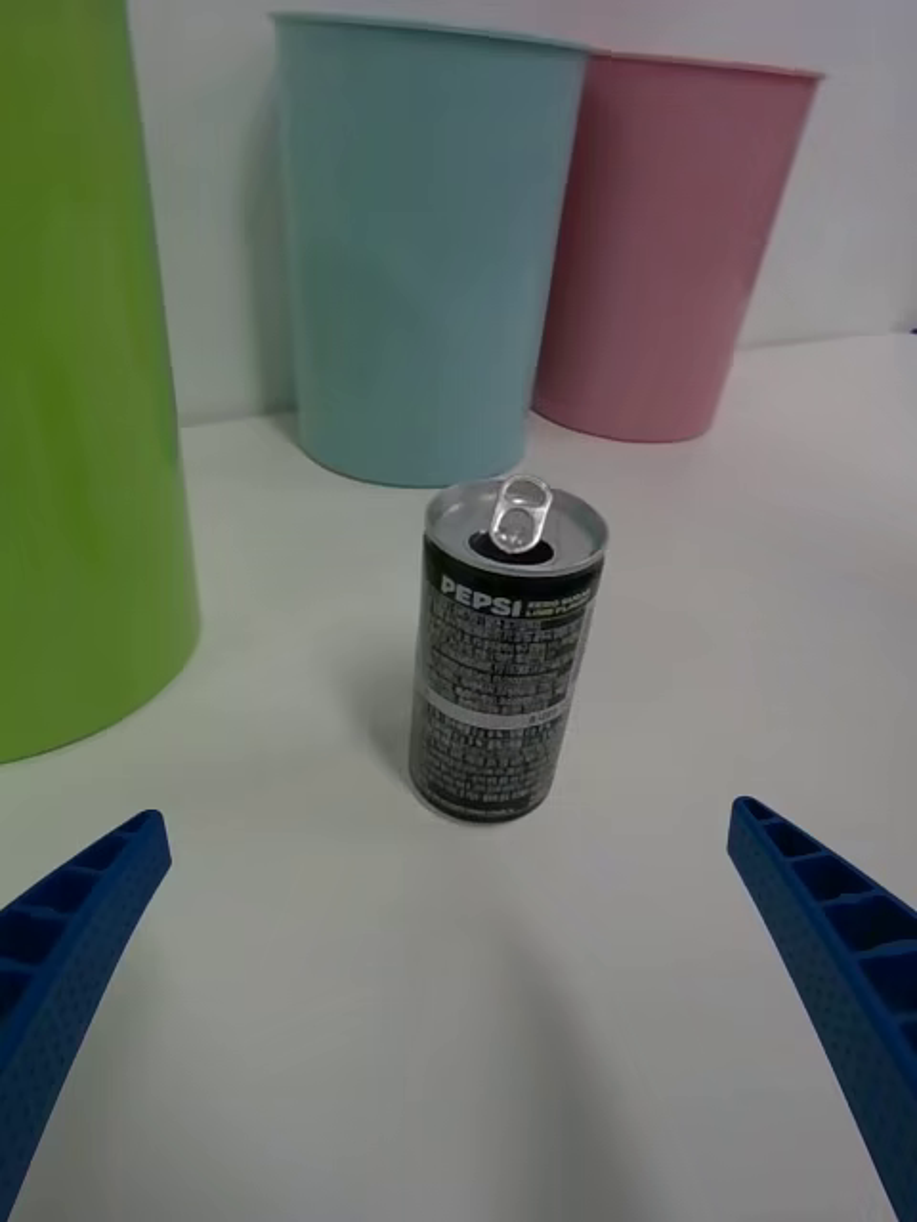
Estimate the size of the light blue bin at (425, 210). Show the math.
Actual span ≈ 21.7 cm
Edges: (377, 482), (432, 29)
Span in the image = √((432 − 377)² + (482 − 29)²) = 456 px
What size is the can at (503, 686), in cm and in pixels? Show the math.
Actual span ≈ 11.2 cm
Edges: (493, 821), (520, 476)
Span in the image = √((520 − 493)² + (821 − 476)²) = 346 px
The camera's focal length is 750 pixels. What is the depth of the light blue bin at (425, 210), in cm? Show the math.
Distance from the camera = focal length × actual span ÷ span in the image = 750 × 21.7 ÷ 456 = 35.7 cm
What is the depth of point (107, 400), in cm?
22.0
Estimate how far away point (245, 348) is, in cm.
49.7
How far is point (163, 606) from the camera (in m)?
0.275
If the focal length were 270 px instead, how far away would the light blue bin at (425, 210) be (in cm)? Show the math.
Distance from the camera = focal length × actual span ÷ span in the image = 270 × 21.7 ÷ 456 = 12.8 cm
